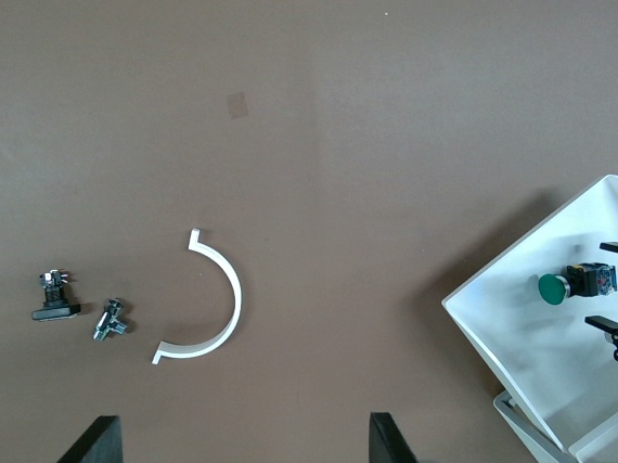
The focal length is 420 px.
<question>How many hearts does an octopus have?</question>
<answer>Three hearts</answer>
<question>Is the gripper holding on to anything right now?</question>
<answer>No, there's nothing between its dark fingertips.</answer>
<question>Give your best guess for how wide the button at (x=559, y=287) is. [centimeters] Just the number.</question>
<answer>3.3</answer>
<question>I want to know how far the object at (x=516, y=335) is from the camera. [centimeters] Just the number.</question>
<answer>56.0</answer>
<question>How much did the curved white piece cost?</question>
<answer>The photo can't tell us what it cost.</answer>
<question>Find the distance between the button at (x=559, y=287) and the camera. [centimeters] Just the number.</question>
<answer>50.7</answer>
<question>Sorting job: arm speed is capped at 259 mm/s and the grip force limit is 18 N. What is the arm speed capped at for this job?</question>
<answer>259 mm/s</answer>
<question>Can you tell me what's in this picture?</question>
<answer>A brown surface seen from above holds two small dark fittings and a curved white piece, with a white bin containing a green-capped part and other dark pieces at the right and two dark gripper tips at the bottom edge.</answer>
